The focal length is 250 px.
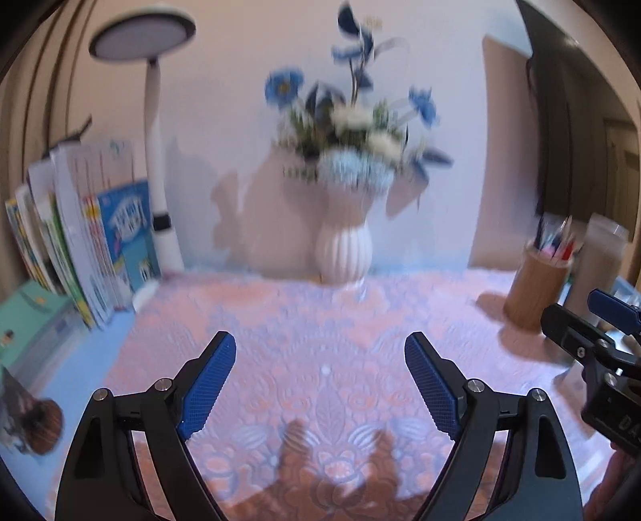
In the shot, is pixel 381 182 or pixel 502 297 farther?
pixel 502 297

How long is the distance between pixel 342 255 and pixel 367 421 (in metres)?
0.236

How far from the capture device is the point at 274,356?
261 mm

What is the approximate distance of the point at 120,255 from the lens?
1.044ft

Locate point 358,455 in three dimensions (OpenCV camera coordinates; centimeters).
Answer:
(3.3, 15.2, 15.4)

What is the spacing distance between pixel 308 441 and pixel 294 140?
386 millimetres

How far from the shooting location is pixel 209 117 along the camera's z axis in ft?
1.116

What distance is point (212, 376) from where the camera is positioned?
0.278ft

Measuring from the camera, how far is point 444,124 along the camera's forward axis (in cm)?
35.2

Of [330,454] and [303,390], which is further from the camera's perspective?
[303,390]

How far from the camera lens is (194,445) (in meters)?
0.150

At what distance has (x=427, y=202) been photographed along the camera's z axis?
16.55 inches

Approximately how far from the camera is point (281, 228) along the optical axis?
0.436 m

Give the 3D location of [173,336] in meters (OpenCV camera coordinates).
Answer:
(-0.185, 0.088, 0.269)

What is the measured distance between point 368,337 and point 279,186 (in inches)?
11.10

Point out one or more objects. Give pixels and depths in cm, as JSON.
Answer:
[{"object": "pink patterned tablecloth", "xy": [321, 321], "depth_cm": 32.0}, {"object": "white desk lamp", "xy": [156, 168], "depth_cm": 31.4}]

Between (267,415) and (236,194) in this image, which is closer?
(267,415)

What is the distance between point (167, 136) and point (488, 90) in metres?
0.639
